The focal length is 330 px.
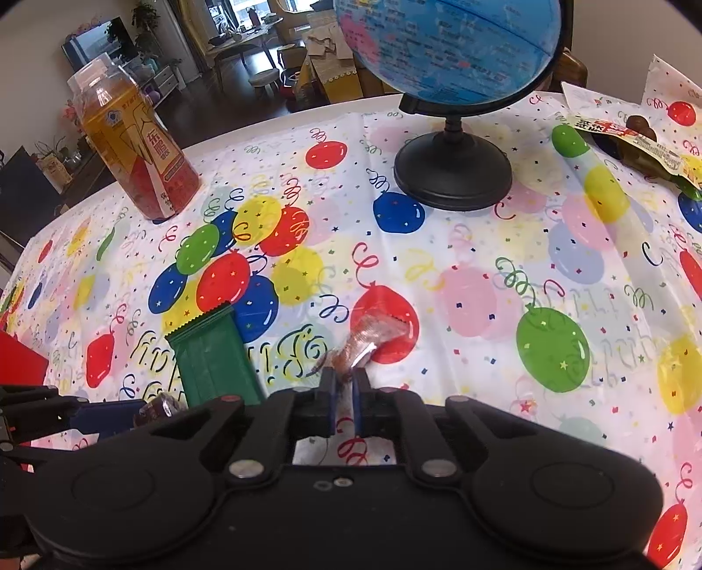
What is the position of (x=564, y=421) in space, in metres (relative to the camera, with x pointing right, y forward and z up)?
(0.112, 0.130, -0.062)

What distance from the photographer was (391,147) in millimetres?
270

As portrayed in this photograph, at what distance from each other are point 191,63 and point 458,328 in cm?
478.9

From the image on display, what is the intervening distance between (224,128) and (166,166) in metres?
2.242

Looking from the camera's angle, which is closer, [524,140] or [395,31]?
[395,31]

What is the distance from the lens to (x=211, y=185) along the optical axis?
0.302 m

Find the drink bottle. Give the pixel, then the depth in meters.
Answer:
(135, 158), 0.229 meters

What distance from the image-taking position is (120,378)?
202mm

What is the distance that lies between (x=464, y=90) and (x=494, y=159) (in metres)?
0.097

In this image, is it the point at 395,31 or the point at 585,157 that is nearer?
the point at 395,31

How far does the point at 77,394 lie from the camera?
20.4cm

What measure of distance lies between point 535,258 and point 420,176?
0.103 meters

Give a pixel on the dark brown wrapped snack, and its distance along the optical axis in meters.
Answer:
[158, 407], 0.153 meters

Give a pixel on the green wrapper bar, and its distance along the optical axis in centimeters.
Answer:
(215, 355), 18.5 centimeters

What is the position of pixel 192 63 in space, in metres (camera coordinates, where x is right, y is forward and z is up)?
(-2.006, 3.138, 3.116)

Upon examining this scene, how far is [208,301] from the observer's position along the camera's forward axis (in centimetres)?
22.0

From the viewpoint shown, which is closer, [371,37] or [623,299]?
[371,37]

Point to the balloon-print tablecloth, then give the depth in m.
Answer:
(482,285), 0.181 m

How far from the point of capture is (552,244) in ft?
0.602

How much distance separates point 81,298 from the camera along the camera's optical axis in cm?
26.6

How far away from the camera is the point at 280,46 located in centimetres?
280.1

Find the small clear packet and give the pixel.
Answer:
[373, 337]
